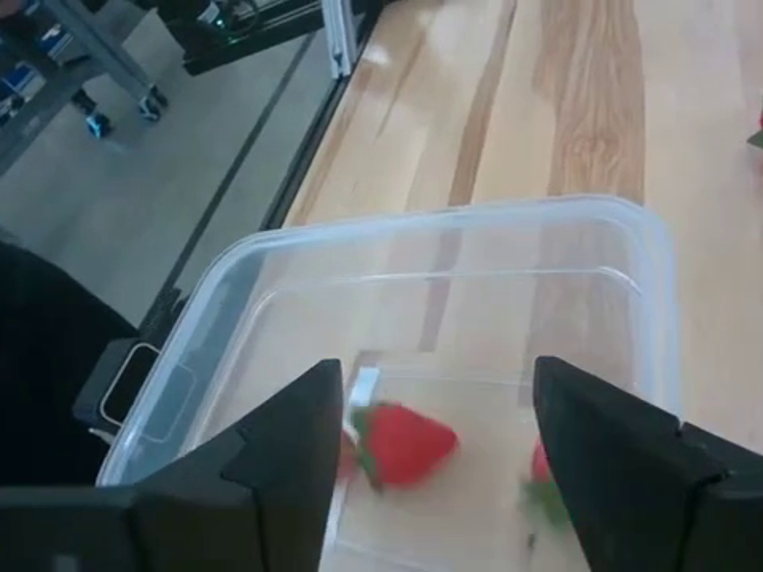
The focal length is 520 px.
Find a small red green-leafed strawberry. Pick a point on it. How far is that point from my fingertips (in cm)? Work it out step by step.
Where the fingertips would meet: pixel (442, 376), depth: about 10.9 cm
Small red green-leafed strawberry: pixel (408, 443), depth: about 21.4 cm
Ahead = object depth - fingertip depth = 21.4 - 10.9 = 10.5 cm
Right of the fingertips: about -0.4 cm
Down from the fingertips: about 4.6 cm
Distance = sqrt(ahead^2 + right^2 + down^2) = sqrt(10.5^2 + (-0.4)^2 + 4.6^2) = 11.5 cm
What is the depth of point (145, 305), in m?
2.046
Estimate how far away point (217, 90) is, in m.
3.025
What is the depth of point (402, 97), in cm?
39.2
